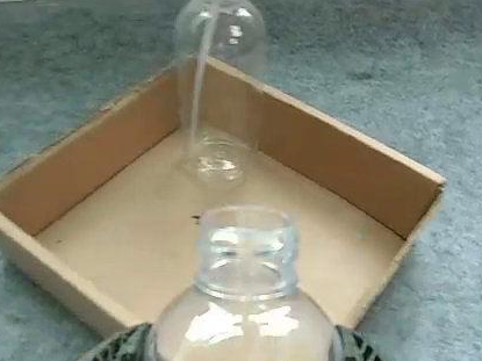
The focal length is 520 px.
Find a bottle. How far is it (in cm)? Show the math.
Location: (220, 33)
Edge pixels: (178, 73), (263, 73)
Apparent span = 263 - 178 = 85 px
Real span ≈ 4.0 cm
Distance = focal length * real span / apparent span = 520 * 4.0 / 85 = 24.5 cm
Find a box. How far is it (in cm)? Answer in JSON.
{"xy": [95, 215], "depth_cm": 27.4}
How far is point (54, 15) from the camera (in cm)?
38.2
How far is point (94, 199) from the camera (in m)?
0.281
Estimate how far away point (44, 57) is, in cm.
35.3
